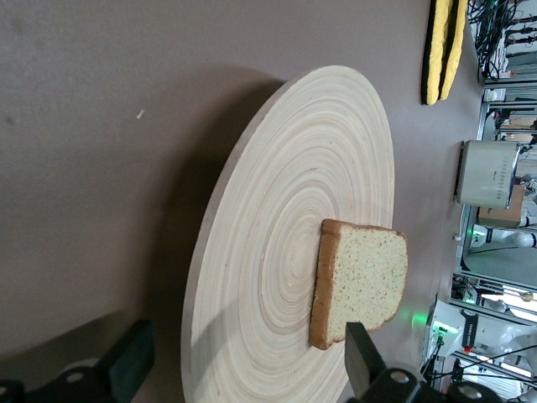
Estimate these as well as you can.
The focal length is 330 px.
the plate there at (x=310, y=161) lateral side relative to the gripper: right
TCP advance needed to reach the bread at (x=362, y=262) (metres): 0.15
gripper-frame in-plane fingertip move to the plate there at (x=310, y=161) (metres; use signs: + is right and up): 0.04, 0.09
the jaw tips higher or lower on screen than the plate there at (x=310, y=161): lower
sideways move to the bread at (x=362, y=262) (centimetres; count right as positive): 10
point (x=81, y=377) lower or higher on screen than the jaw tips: lower
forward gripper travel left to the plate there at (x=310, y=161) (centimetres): 10
